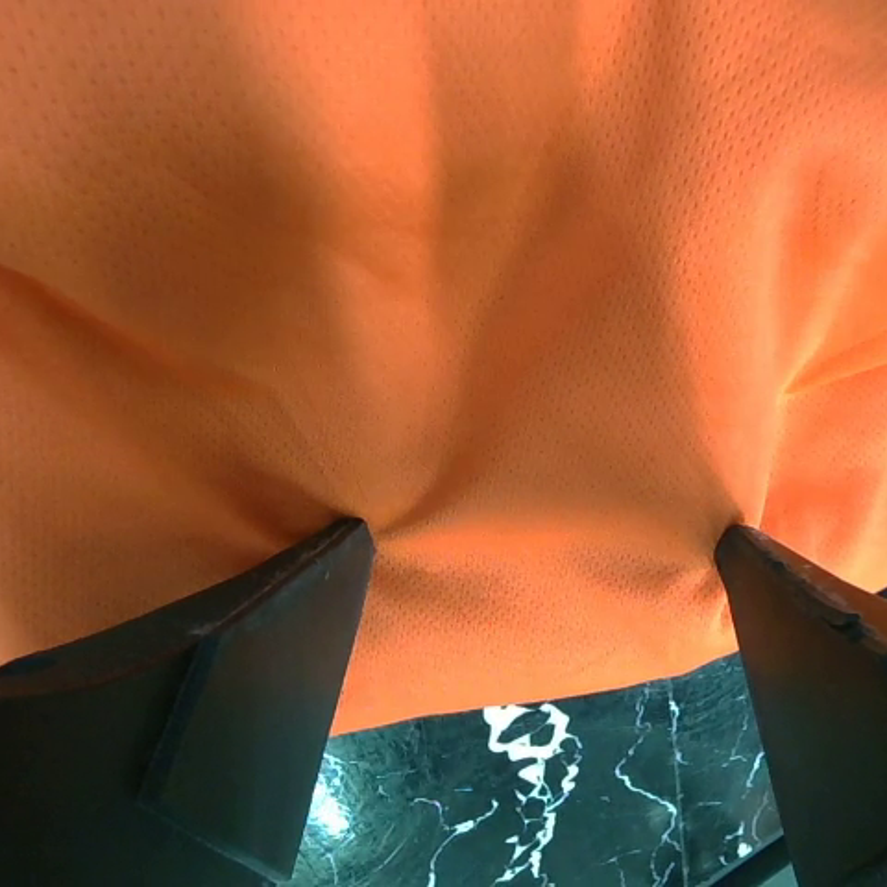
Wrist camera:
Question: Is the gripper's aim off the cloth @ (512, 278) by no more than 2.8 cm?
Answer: No

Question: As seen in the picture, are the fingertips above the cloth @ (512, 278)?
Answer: No

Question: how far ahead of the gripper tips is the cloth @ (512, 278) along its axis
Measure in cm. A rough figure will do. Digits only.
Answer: 2

